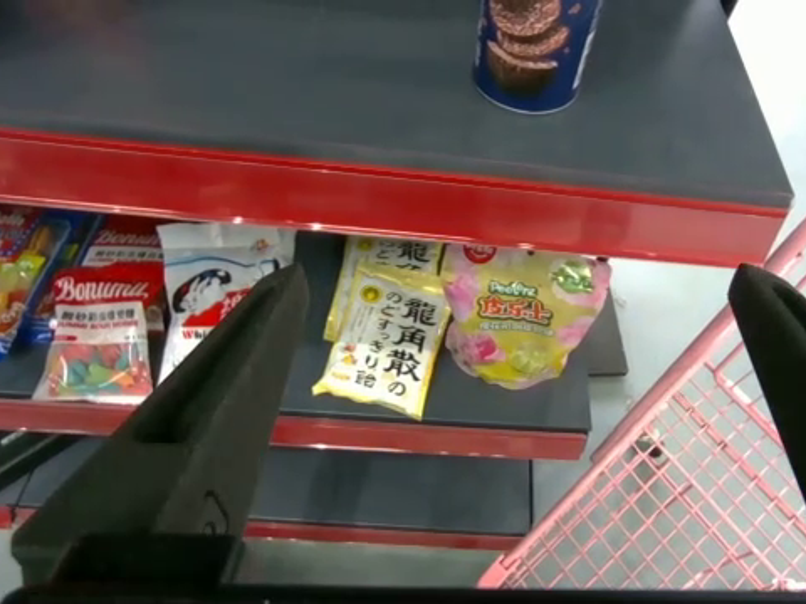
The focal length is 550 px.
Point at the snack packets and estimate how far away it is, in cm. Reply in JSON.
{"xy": [387, 328], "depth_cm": 67.7}
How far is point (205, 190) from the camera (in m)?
0.291
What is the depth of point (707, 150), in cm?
32.0
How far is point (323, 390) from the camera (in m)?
0.646
